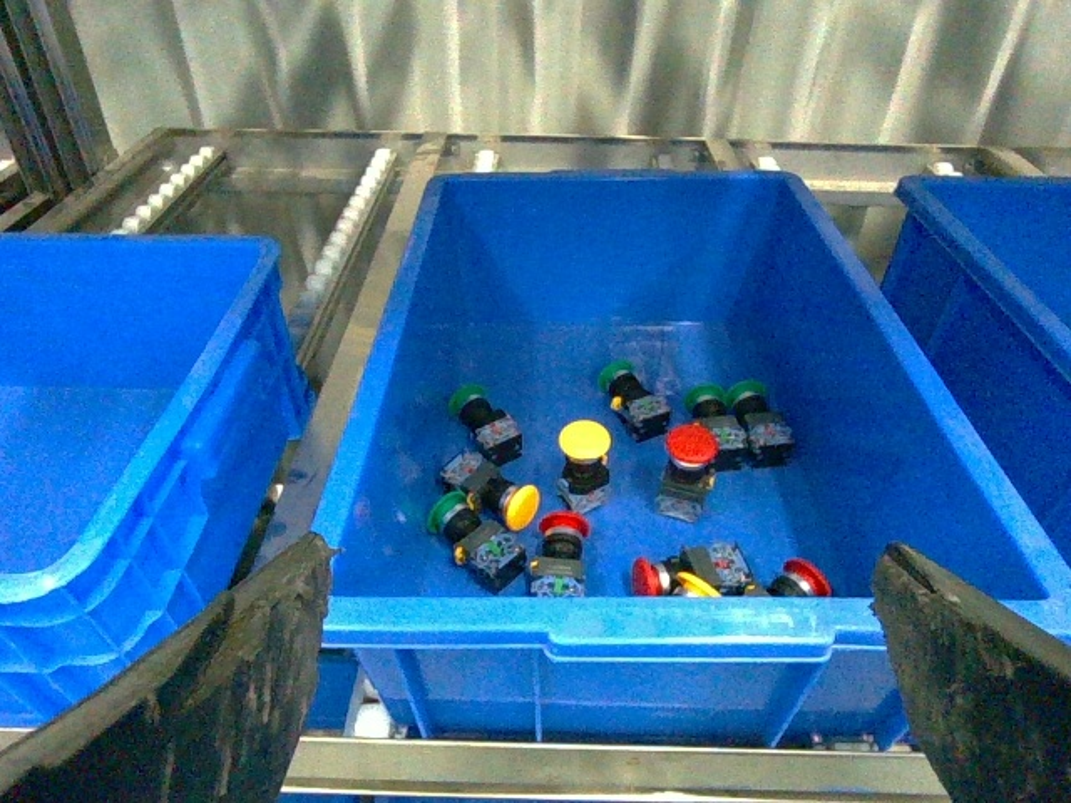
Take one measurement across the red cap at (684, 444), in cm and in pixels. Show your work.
Physical size: about 4.0 cm
Opposite edges: (666, 444), (717, 444)
Size in the image = 717 - 666 = 51 px
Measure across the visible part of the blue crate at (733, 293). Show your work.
Physical size: about 35.8 cm
Opposite edges: (338, 454), (995, 462)
Size in the image = sqrt((995 - 338)^2 + (462 - 454)^2) = 657 px
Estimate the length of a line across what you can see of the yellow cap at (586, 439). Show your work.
Physical size: about 4.0 cm
Opposite edges: (559, 439), (609, 439)
Size in the image = 609 - 559 = 50 px
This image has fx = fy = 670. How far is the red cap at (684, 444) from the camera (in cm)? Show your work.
Depth = focal length * physical size / size in the image = 670 * 4.0 / 51 = 52.5 cm
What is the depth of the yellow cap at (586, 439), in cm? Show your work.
Depth = focal length * physical size / size in the image = 670 * 4.0 / 50 = 53.6 cm
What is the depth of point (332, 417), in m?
0.593
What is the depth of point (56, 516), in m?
0.550
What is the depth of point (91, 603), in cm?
32.8
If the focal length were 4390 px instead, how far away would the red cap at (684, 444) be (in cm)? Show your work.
Depth = focal length * physical size / size in the image = 4390 * 4.0 / 51 = 344.3 cm
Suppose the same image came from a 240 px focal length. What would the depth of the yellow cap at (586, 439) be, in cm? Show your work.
Depth = focal length * physical size / size in the image = 240 * 4.0 / 50 = 19.2 cm
